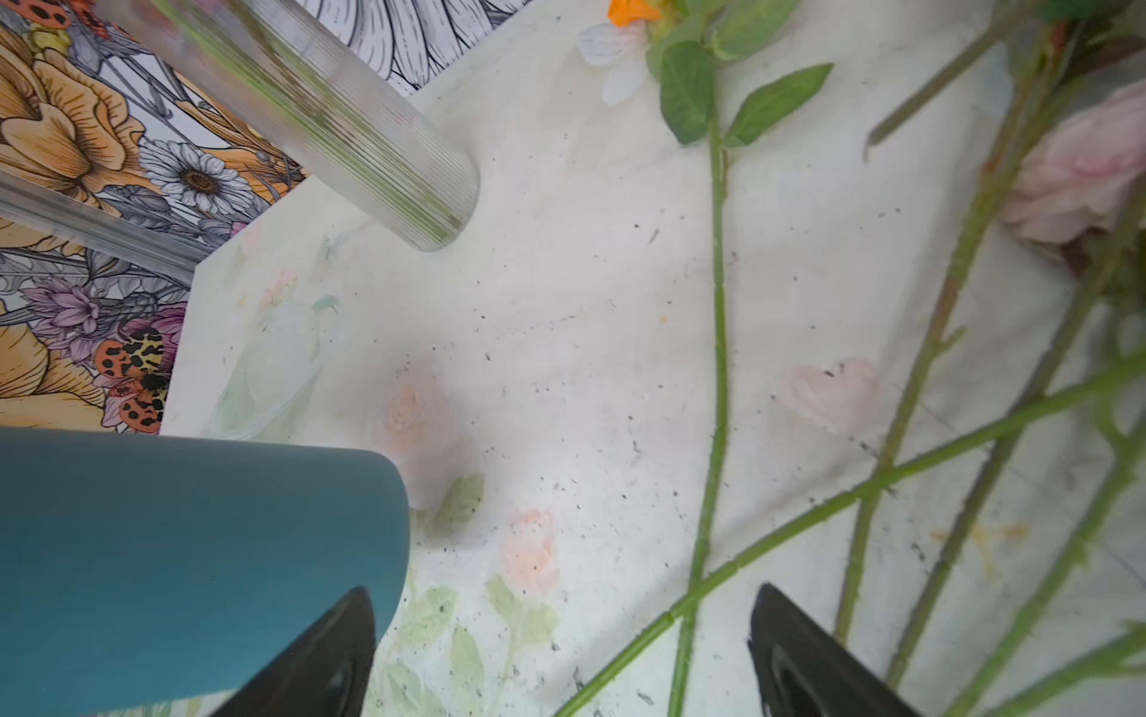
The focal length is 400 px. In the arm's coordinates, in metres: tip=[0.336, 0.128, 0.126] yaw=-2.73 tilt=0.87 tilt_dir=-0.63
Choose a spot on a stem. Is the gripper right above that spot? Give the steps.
Stem: at (1032, 394)
Going straight down, the gripper lands at: (691, 547)
Offset right in the image: about 0.126 m
Offset up in the image: about 0.058 m
Image right, in the arm's axes = (cos(yaw), sin(yaw)) = (cos(-2.73), sin(-2.73)) = (-0.916, -0.400)
Image up, in the arm's axes = (-sin(yaw), cos(yaw)) = (0.400, -0.916)
Move = offset right * image right + offset up * image up = 0.126 * (-0.916, -0.400) + 0.058 * (0.400, -0.916) = (-0.092, -0.104) m
Target = tip + move = (0.336, 0.128) + (-0.092, -0.104) = (0.244, 0.024) m
Length of the move = sqrt((-0.092)^2 + (-0.104)^2) = 0.139 m
Lined up (within 0.02 m)? 0.139 >= 0.02, so no
